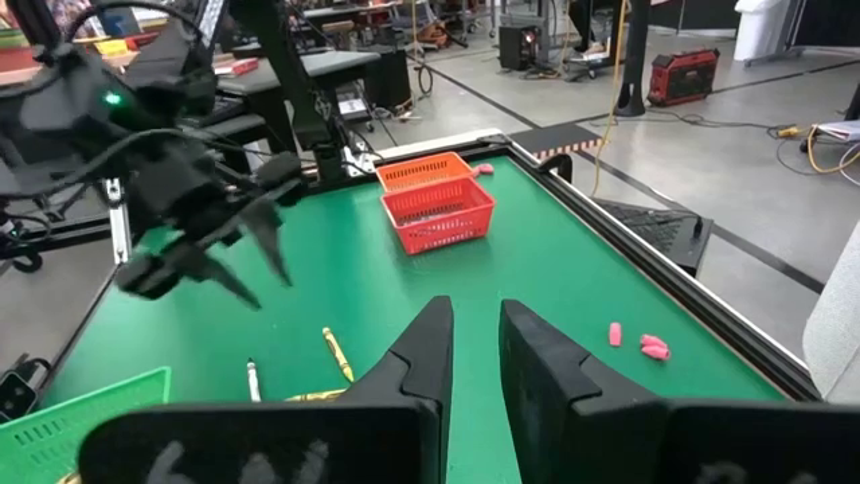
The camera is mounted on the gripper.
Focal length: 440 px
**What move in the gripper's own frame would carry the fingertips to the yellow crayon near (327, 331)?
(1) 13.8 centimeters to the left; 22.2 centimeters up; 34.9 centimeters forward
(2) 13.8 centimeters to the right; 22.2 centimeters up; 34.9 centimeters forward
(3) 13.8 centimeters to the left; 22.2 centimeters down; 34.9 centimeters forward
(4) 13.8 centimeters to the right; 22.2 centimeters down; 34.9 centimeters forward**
(3)

